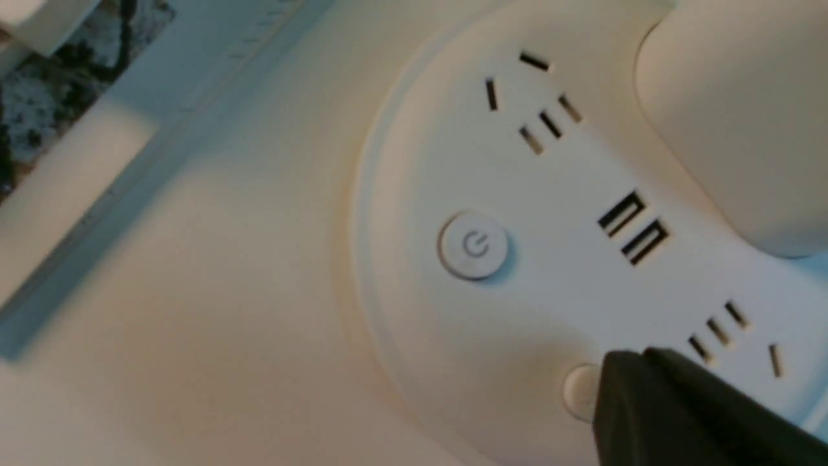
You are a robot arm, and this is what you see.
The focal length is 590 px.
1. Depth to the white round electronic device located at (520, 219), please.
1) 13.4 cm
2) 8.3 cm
1)
